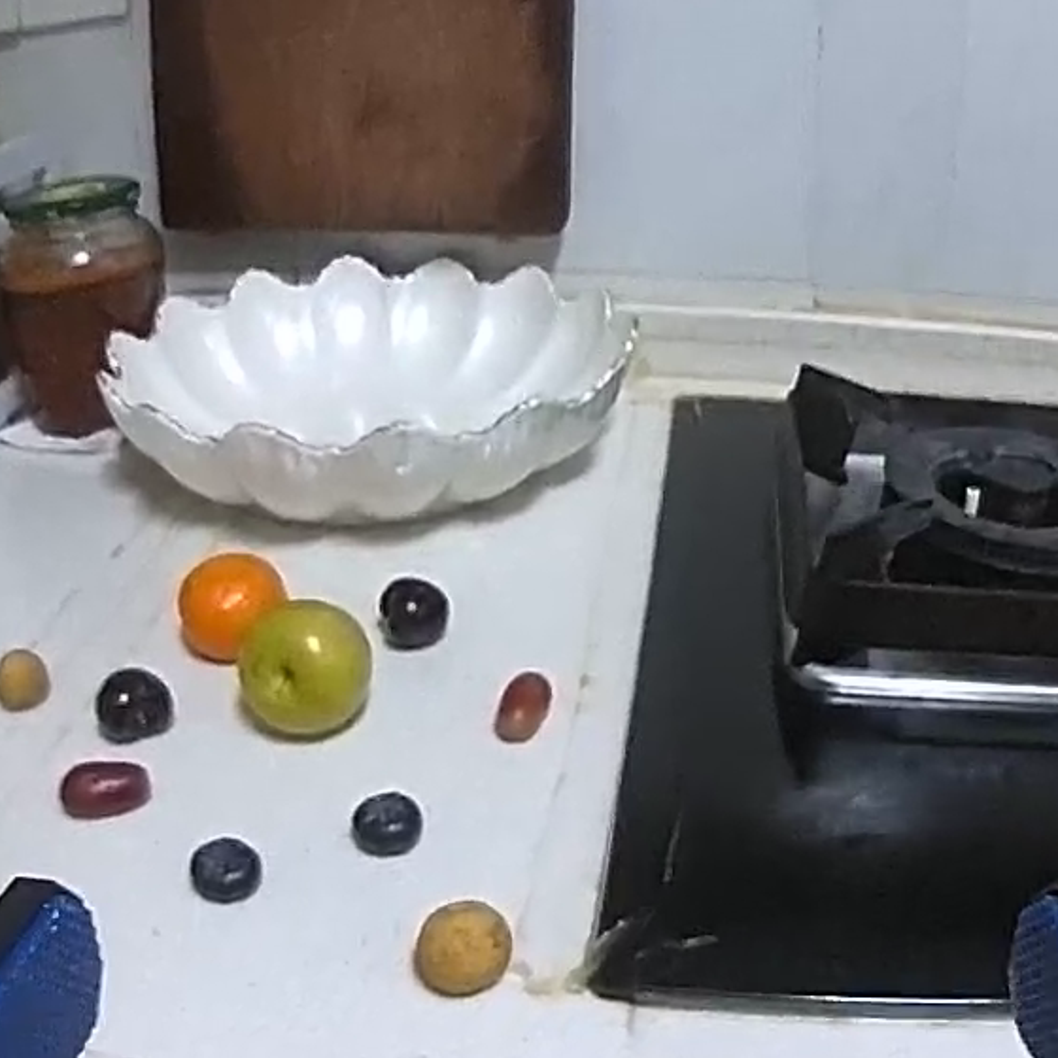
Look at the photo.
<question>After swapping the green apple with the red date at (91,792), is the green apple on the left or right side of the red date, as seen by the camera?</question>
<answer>Left</answer>
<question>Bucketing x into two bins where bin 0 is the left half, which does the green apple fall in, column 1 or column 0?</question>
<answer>Column 0</answer>
